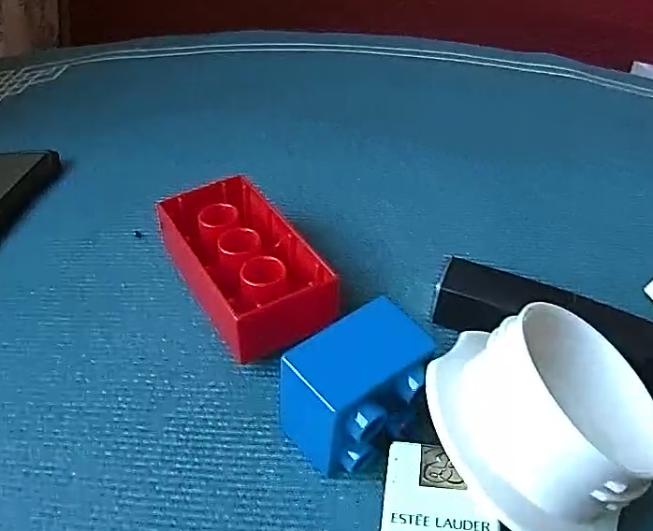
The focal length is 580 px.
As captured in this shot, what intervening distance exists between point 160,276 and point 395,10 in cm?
100.2

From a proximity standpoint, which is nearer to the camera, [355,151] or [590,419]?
[590,419]

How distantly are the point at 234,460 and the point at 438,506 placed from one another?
56 mm

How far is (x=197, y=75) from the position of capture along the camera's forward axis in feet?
1.142

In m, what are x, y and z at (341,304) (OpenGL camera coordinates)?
(0.005, -0.012, -0.182)

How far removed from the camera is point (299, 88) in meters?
0.329

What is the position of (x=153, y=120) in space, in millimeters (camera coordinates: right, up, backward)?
(-93, 81, -296)

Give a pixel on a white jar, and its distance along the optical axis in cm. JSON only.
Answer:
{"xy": [553, 435], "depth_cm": 9.8}

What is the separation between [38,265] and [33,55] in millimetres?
332

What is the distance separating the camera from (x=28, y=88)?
0.364 meters

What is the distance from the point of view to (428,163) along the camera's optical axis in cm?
25.9

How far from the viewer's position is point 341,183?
241 millimetres

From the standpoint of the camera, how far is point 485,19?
1.065 metres

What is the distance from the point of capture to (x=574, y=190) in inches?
9.94

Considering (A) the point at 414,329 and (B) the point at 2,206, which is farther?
(B) the point at 2,206

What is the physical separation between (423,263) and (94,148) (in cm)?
17.9

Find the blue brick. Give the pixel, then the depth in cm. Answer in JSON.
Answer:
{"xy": [354, 383], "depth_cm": 11.9}

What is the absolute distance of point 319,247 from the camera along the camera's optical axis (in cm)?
20.6

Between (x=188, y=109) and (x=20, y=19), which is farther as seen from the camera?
(x=20, y=19)
